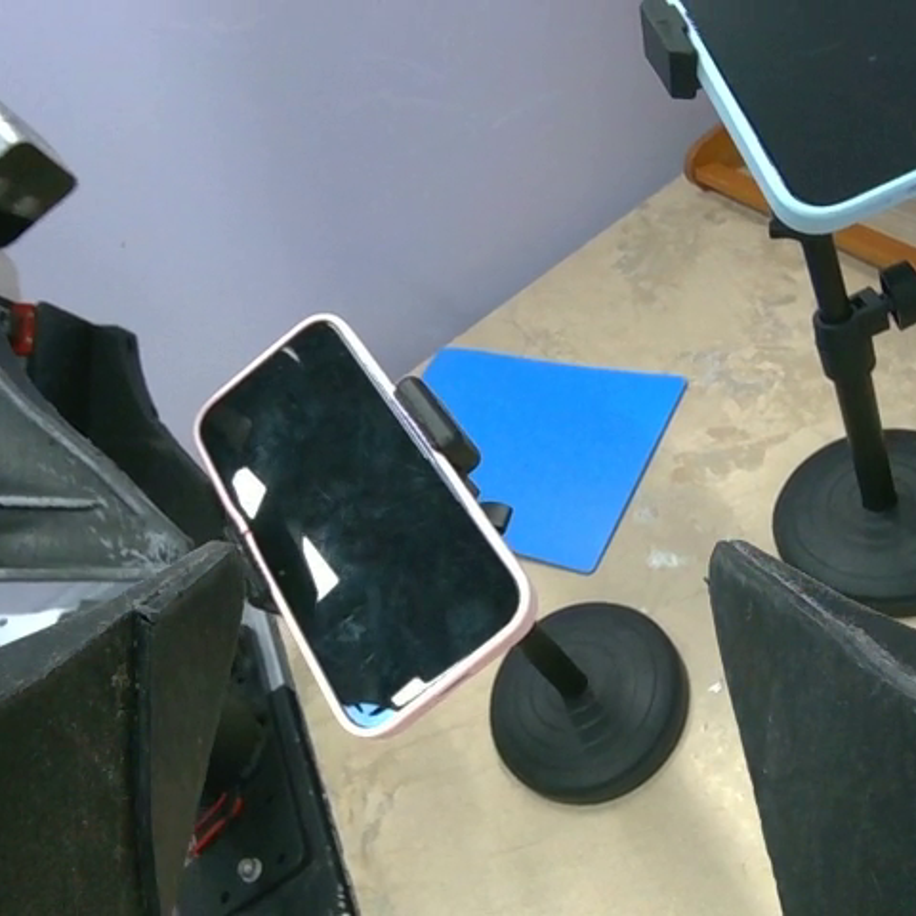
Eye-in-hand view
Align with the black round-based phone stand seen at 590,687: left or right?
Right.

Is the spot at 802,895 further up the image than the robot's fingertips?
No.

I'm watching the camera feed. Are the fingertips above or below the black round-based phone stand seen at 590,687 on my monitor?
Above.

